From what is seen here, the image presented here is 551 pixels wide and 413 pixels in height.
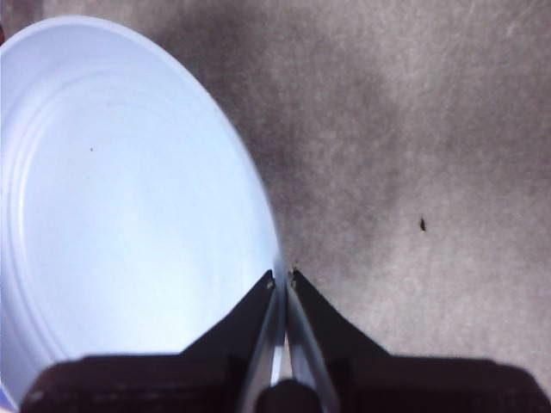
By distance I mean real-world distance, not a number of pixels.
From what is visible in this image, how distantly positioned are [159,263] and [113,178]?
48mm

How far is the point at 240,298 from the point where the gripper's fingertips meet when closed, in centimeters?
4.7

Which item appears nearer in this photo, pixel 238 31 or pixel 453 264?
pixel 453 264

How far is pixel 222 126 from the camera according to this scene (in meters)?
0.152

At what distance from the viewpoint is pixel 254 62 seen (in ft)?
0.702

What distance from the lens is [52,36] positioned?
0.530 ft

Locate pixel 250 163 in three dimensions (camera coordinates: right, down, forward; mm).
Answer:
(-13, -17, 157)

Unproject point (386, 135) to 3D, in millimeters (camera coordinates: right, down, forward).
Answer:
(50, -34, 187)

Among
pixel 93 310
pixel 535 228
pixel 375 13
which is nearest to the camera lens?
pixel 535 228

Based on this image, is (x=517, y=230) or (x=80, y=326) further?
(x=80, y=326)

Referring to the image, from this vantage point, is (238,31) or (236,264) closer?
(236,264)

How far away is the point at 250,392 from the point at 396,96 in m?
0.150

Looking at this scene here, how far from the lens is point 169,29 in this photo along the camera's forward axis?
0.236 meters

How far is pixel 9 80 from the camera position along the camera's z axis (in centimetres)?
17.9

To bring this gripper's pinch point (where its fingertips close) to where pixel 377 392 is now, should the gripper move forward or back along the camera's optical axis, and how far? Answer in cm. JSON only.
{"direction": "back", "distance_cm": 7.0}

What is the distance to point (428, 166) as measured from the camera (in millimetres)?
180

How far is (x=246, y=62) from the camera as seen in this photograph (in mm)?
216

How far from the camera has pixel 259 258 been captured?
0.157 m

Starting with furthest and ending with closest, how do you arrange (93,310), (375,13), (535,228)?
1. (93,310)
2. (375,13)
3. (535,228)

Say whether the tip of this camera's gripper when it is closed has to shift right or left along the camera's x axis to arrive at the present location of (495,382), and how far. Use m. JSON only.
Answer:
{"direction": "right", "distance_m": 0.029}

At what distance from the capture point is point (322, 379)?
0.255ft

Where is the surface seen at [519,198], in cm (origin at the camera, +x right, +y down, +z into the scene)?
(10.1, -0.3, 16.6)

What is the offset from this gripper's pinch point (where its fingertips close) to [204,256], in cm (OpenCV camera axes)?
(-3.6, -0.6, 5.3)

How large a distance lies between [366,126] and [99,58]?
12.3 cm

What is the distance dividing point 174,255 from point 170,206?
0.024m

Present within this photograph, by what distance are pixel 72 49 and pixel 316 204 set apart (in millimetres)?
130
